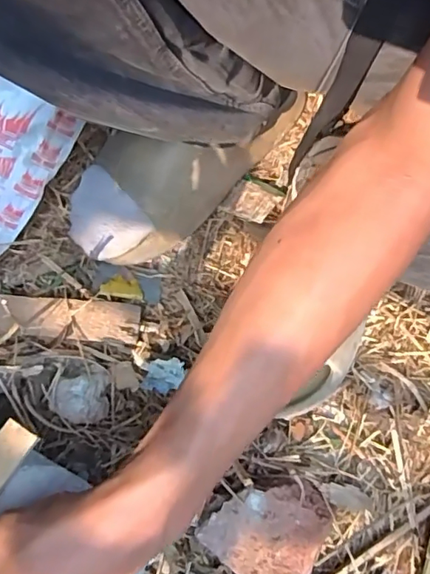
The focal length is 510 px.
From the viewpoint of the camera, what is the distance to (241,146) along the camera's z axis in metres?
0.463

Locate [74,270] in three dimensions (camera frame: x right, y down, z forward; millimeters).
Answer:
(-127, -15, 470)

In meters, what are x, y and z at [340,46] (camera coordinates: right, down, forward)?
(0.090, -0.171, 0.357)

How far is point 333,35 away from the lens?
0.348 meters

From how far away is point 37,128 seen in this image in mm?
487

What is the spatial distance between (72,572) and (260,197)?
340 mm

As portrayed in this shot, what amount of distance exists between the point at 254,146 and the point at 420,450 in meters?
0.308

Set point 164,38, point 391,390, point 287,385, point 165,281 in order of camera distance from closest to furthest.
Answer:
point 287,385
point 164,38
point 391,390
point 165,281

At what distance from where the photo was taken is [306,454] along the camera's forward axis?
411 mm

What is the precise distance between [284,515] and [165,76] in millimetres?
319

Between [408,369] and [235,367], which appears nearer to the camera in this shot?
[235,367]

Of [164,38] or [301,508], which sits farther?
[301,508]

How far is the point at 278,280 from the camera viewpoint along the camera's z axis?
0.903 ft

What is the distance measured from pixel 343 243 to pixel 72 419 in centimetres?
26.2

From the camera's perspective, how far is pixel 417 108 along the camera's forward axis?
0.761 ft

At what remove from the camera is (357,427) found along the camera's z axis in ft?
1.364

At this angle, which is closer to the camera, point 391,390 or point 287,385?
point 287,385

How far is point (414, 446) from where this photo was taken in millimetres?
412

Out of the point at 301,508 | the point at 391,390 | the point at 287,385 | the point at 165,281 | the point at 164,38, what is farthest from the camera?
the point at 165,281

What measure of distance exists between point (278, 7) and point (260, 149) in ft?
0.603

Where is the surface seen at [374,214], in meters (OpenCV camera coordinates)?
(0.083, -0.038, 0.260)

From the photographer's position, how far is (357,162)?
26.8 cm

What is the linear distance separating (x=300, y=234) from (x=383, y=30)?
0.543 feet
